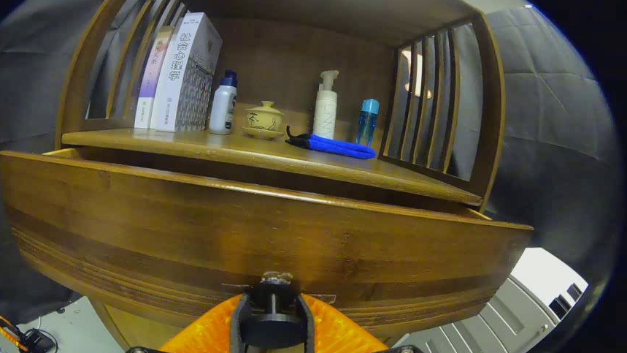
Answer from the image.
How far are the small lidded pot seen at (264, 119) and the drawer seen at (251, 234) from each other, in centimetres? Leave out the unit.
33
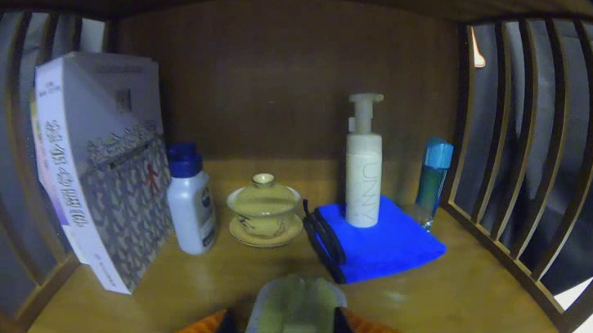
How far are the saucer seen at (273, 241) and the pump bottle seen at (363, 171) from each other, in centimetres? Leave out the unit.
13
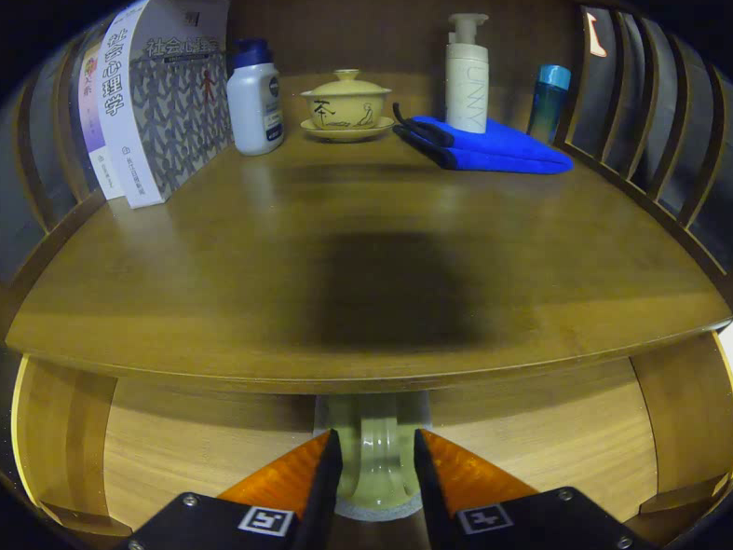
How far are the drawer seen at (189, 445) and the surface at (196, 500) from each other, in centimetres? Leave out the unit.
15
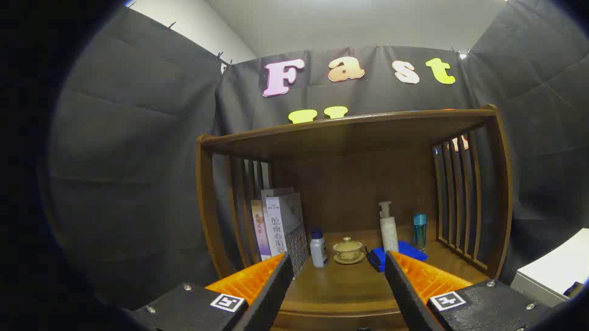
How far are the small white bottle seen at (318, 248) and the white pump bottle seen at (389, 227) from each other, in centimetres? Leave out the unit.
20
